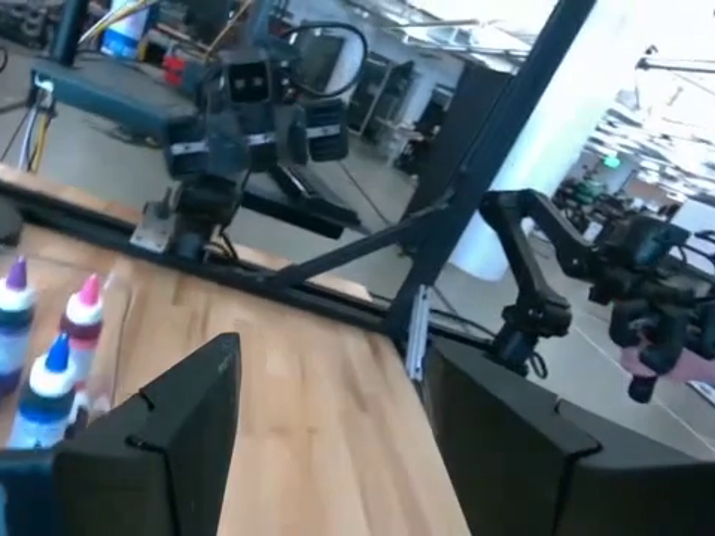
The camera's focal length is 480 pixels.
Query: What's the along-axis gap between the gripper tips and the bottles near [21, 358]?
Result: 25.6 cm
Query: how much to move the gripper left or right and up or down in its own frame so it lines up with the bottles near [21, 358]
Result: 23.8 cm to the left; 14.7 cm down
